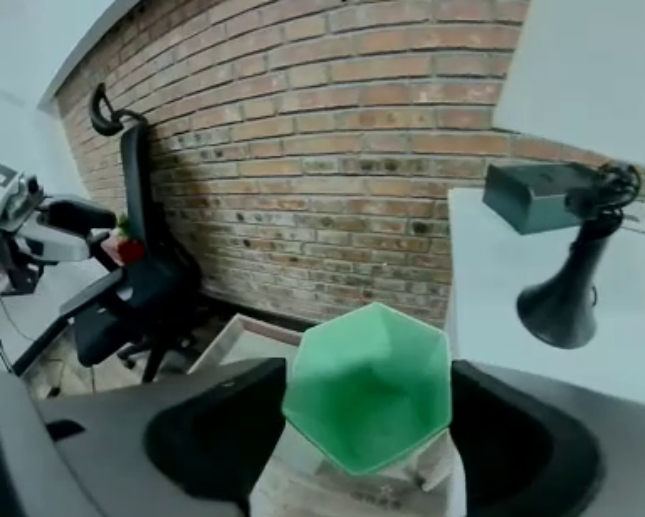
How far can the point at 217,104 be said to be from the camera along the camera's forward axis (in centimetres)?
70.4

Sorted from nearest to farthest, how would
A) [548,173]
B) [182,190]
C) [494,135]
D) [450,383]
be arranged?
[450,383] → [548,173] → [494,135] → [182,190]

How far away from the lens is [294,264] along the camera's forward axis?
3.199 ft

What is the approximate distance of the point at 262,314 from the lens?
1288 mm

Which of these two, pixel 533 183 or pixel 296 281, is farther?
pixel 296 281

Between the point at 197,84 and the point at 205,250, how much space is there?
0.715m

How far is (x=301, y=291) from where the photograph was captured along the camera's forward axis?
105.7 centimetres

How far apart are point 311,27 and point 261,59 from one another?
0.165 meters

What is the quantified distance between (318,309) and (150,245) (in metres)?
0.688

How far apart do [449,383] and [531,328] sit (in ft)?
0.708

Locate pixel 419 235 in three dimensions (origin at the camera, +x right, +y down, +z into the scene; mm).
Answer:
(274, -63, 689)

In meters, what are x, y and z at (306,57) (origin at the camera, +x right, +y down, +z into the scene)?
(-0.057, -0.487, 0.526)

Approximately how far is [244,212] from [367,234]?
0.459 m

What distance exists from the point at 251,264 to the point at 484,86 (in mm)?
1014

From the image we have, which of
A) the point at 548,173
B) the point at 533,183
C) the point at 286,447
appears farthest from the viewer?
the point at 286,447

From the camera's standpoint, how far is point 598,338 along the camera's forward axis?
0.174 metres

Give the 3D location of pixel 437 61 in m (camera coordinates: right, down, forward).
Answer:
(0.231, -0.423, 0.416)

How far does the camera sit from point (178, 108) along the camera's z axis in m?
0.772

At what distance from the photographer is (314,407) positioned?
0.104 meters

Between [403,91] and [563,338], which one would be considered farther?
[403,91]

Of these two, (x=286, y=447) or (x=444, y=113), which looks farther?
(x=286, y=447)

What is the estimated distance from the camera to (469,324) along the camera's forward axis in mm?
247

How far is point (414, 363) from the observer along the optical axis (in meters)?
0.102
